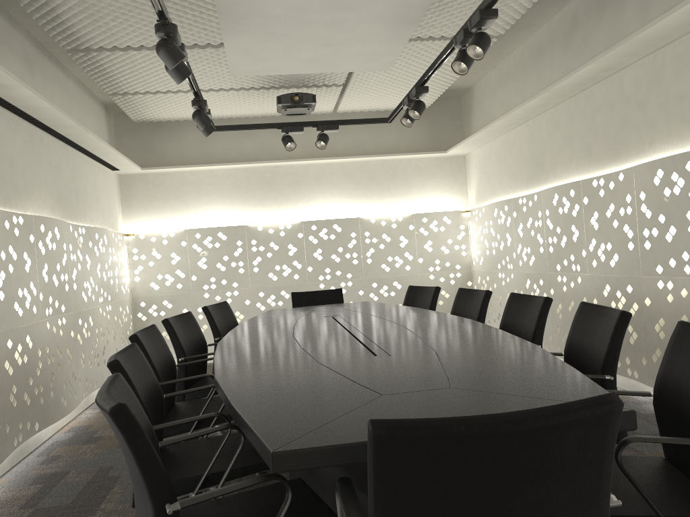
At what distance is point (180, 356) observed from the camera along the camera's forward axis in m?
3.13

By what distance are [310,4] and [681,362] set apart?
2075 millimetres

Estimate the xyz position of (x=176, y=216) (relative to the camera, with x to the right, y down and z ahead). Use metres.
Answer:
(-1.76, -0.44, 6.23)

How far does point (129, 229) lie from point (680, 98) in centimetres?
504

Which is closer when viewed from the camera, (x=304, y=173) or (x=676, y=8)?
(x=676, y=8)

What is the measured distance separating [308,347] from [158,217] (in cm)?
429

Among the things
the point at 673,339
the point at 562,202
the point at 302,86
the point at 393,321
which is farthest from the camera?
the point at 302,86

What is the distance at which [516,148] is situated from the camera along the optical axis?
5.27 metres

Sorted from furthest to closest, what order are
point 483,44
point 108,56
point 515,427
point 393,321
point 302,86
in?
1. point 302,86
2. point 108,56
3. point 393,321
4. point 483,44
5. point 515,427

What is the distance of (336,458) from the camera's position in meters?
1.13

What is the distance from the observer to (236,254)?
20.7 ft

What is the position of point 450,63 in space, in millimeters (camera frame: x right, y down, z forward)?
(851, -1573, 4820)

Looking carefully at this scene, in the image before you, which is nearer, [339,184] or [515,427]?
[515,427]

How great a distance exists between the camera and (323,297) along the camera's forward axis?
4788 millimetres

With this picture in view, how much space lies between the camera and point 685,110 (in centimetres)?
315

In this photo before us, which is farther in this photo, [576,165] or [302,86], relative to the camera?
[302,86]

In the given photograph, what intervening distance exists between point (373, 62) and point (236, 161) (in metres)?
3.04

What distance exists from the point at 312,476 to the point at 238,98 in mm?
4066

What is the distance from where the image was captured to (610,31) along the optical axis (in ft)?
12.3

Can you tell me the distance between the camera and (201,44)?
397 cm

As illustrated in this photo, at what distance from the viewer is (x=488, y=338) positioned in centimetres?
226

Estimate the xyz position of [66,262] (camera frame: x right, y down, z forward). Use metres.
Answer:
(-1.96, 0.03, 4.20)

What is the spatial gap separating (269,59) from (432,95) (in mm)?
2762
